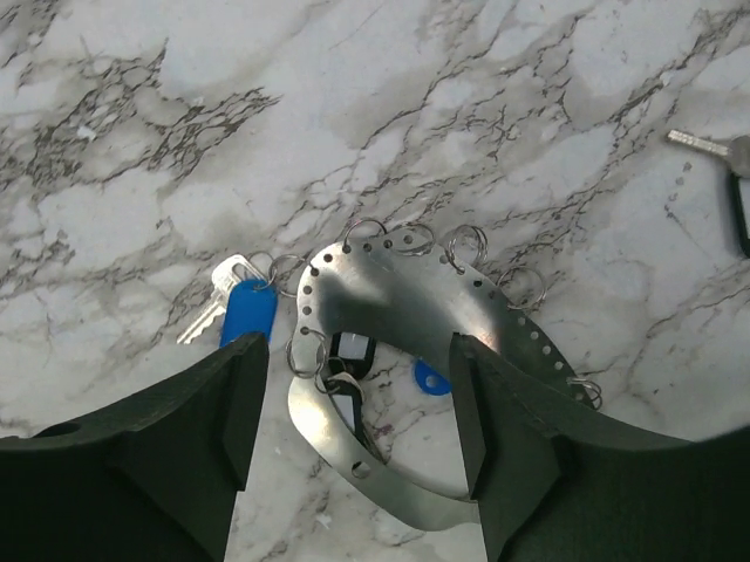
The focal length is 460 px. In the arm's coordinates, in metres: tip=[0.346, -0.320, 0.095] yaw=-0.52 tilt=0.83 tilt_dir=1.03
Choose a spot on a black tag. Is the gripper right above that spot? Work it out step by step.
Black tag: pixel (349, 351)
Spot straight below the gripper: (360, 318)
Error right in the picture ~ -0.005 m
Error up in the picture ~ -0.017 m
Picture right, in the arm's axes = (cos(yaw), sin(yaw)) = (cos(-0.52), sin(-0.52)) = (0.868, -0.497)
Picture up, in the arm's axes = (-sin(yaw), cos(yaw)) = (0.497, 0.868)
Move = error right * picture right + error up * picture up = -0.005 * (0.868, -0.497) + (-0.017) * (0.497, 0.868) = (-0.013, -0.012) m
New position = tip + move = (0.346, -0.320) + (-0.013, -0.012) = (0.333, -0.332) m
Length of the move = sqrt((-0.013)**2 + (-0.012)**2) = 0.018 m
Lined up (within 0.02 m)? 0.018 < 0.02, so yes
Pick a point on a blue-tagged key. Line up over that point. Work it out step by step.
Blue-tagged key: pixel (246, 310)
Spot straight below the gripper: (360, 318)
Error right in the picture ~ -0.054 m
Error up in the picture ~ 0.005 m
Picture right, in the arm's axes = (cos(yaw), sin(yaw)) = (cos(-0.52), sin(-0.52)) = (0.868, -0.497)
Picture up, in the arm's axes = (-sin(yaw), cos(yaw)) = (0.497, 0.868)
Move = error right * picture right + error up * picture up = -0.054 * (0.868, -0.497) + 0.005 * (0.497, 0.868) = (-0.044, 0.031) m
New position = tip + move = (0.346, -0.320) + (-0.044, 0.031) = (0.302, -0.289) m
Length of the move = sqrt((-0.044)**2 + 0.031**2) = 0.054 m
Lined up already (within 0.02 m)? 0.054 >= 0.02, so no
